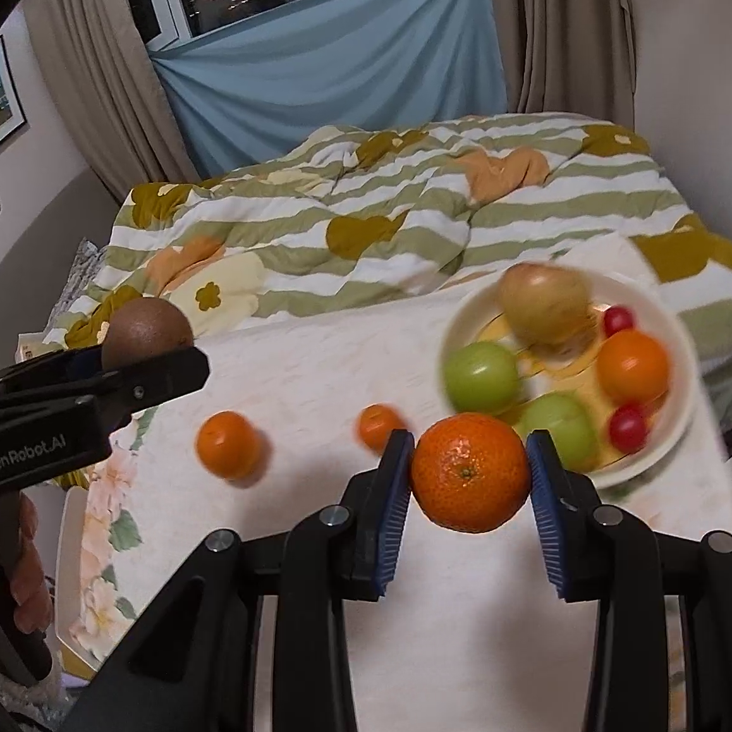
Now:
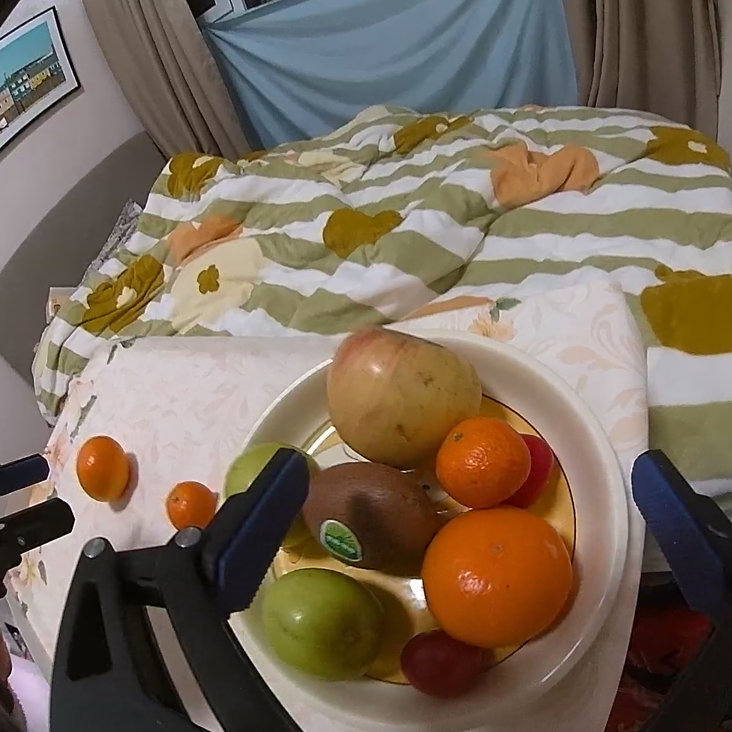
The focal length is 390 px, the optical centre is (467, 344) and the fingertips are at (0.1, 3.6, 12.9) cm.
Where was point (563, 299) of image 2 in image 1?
[594, 247]
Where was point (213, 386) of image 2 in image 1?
[339, 344]
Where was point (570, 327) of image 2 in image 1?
[607, 261]
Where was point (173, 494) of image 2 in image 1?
[365, 417]
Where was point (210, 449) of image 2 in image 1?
[366, 387]
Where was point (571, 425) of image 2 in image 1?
[647, 304]
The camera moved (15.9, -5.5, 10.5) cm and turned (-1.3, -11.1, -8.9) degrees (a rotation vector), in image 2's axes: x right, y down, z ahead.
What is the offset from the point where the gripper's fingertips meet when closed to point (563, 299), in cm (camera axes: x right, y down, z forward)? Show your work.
Same point in image 1: (594, 247)
Lens distortion: too large to triangulate
Estimated depth ~ 24.0 cm
Right of the camera = (x - centre x) * depth / focal length = (563 - 467) * 24.0 / 390 = 5.9 cm
Down from the camera = (y - centre y) * depth / focal length = (299 - 344) * 24.0 / 390 = -2.8 cm
Offset = (right, down, depth) - fingertips = (5.9, -2.8, 24.0) - (0.1, 3.6, 12.9) = (5.8, -6.4, 11.1) cm
Between the fingers? no
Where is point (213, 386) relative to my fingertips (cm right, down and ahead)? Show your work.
Same point in image 1: (339, 344)
Lens distortion: too large to triangulate
Estimated depth ~ 26.9 cm
Right of the camera ~ -20.9 cm
Down from the camera ~ 3.4 cm
Offset = (right, down, depth) - fingertips = (-20.9, 3.4, 26.9) - (0.1, 3.6, 12.9) = (-21.0, -0.2, 14.0) cm
Between the fingers? no
